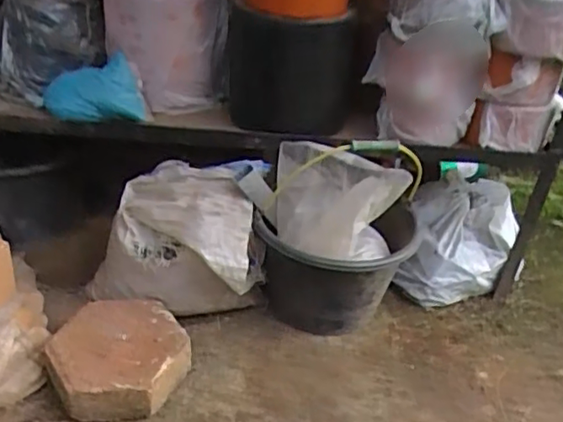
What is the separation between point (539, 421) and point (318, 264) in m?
0.436

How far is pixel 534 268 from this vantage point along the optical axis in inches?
52.26

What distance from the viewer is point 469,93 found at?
1.028 meters

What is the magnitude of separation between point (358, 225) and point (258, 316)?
0.281 m

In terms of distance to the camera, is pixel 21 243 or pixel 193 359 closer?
pixel 193 359

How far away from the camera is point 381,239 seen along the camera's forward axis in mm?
1122

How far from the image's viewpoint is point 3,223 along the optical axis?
113.2 cm

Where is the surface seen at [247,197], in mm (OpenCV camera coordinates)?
(-55, -23, 981)

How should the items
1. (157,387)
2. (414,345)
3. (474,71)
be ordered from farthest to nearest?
(414,345) → (474,71) → (157,387)

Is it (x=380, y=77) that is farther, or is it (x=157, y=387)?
(x=380, y=77)

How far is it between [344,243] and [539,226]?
737mm

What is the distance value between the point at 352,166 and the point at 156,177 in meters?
0.327

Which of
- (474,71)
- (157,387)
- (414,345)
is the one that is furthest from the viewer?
(414,345)

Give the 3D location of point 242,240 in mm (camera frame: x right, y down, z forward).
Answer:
(-64, 49, 997)

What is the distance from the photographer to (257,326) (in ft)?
3.559

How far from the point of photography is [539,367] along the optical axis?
1.065 m

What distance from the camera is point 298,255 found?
96.2 centimetres

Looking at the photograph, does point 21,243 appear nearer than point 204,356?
No

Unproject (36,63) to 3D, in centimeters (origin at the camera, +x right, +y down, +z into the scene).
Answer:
(-38.6, -23.3, 94.9)

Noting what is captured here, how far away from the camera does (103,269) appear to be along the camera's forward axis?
3.380 feet

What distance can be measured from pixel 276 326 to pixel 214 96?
43.7cm

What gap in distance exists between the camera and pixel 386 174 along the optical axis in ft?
3.312

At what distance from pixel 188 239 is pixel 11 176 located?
14.72 inches
